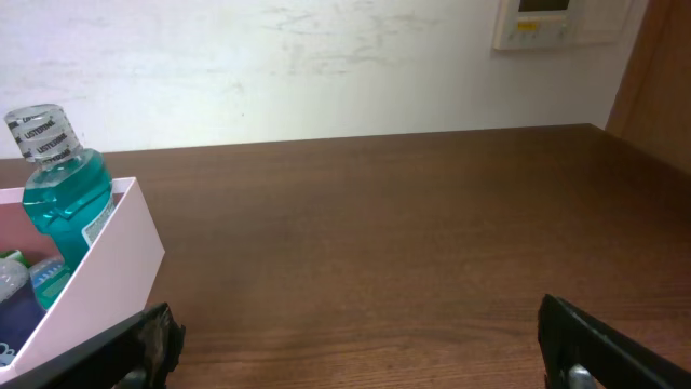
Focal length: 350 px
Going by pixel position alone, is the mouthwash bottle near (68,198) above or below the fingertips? above
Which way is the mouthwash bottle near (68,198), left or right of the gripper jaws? left
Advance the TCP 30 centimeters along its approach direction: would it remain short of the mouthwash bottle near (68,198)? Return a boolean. false
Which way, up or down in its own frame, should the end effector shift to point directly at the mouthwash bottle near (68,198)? down
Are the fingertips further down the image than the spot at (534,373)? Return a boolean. false
